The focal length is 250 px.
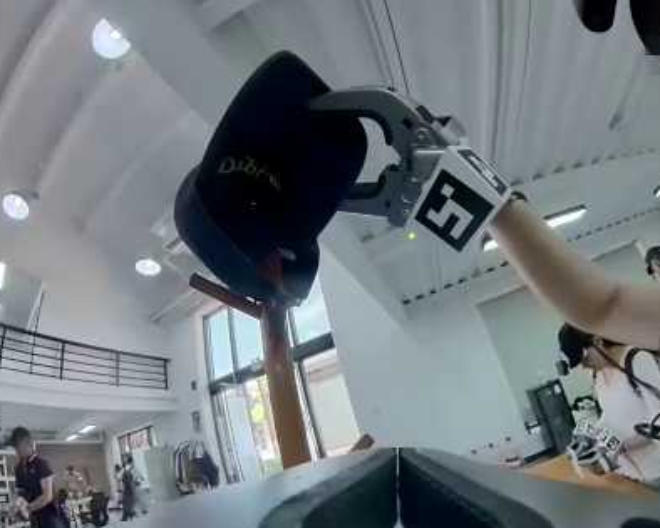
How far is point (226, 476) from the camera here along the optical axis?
165.82 inches

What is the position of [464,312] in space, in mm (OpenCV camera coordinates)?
(2129, 725, 3592)

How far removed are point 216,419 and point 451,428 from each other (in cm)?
499.1

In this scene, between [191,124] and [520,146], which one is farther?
[191,124]

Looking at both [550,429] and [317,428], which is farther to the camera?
[317,428]

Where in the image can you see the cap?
[265,176]

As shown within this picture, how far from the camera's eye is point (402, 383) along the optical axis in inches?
139.38

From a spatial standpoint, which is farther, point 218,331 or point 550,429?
point 218,331

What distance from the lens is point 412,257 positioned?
2.819 metres

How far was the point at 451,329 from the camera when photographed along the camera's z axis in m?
3.571

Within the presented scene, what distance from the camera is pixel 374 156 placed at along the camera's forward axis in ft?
5.469

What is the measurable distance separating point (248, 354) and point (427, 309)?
3.921 metres

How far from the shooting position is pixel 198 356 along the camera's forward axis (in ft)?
18.798

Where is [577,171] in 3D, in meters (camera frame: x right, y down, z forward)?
(2.315, -1.079, 1.768)

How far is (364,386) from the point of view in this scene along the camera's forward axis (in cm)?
378.4

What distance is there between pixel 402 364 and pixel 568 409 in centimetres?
254.4

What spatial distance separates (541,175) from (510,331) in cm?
249.8

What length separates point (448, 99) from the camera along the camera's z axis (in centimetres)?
133.1
